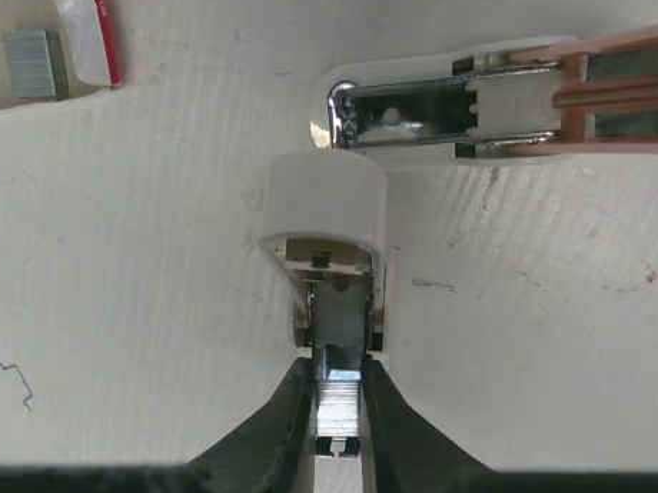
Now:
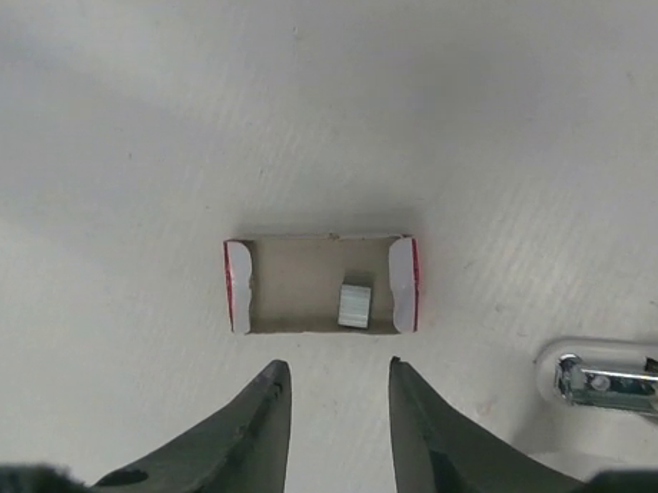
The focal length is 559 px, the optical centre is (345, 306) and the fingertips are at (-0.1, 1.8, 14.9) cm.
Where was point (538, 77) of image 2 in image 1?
out of view
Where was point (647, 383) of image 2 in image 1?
[456, 100]
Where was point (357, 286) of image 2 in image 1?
[24, 33]
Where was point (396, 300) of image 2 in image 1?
[70, 33]
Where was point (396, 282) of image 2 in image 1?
[63, 2]
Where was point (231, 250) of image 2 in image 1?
out of view
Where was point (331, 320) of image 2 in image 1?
[11, 96]
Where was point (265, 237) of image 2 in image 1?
out of view
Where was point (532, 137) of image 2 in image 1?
out of view
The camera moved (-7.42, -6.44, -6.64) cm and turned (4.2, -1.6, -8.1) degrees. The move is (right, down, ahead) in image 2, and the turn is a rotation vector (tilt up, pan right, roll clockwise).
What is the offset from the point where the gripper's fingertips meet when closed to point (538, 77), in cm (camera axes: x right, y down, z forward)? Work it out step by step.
In image 1: out of view, so can't triangulate
Estimated depth ≈ 19.8 cm
Right of the camera = (x - centre x) * depth / focal length = (538 - 345) * 19.8 / 559 = 6.8 cm
Down from the camera = (y - centre y) * depth / focal length = (77 - 306) * 19.8 / 559 = -8.1 cm
From the fingertips = (right, down, depth) - fingertips = (6.8, -8.1, 19.8) - (-0.1, 1.8, 14.9) = (6.9, -9.9, 4.9) cm
Between the fingers? no
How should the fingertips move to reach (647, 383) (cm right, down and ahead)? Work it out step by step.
In image 1: (456, 100)
Lens distortion: small
Corrected for the turn = (456, 100) rotated by (-4.2, 1.6, 8.1) degrees = (494, 162)
Parallax in y = 162 - 383 = -221 px
Pixels from centre = 162 - 306 = -144 px
Depth = (focal length * move down - pixels from centre * move ahead) / parallax = (559 * (-6.44) - (-144) * (-6.64)) / (-221) = (-3599.96 - 956.16) / (-221) = -4556.12 / (-221) = 20.6 cm
Right of the camera = (x - centre x) * depth / focal length = (647 - 345) * 20.6 / 559 = 11.1 cm
Down from the camera = (y - centre y) * depth / focal length = (383 - 306) * 20.6 / 559 = 2.8 cm
From the fingertips = (right, down, depth) - fingertips = (11.1, 2.8, 20.6) - (-0.1, 1.8, 14.9) = (11.2, 1.0, 5.7) cm
Between the fingers? no
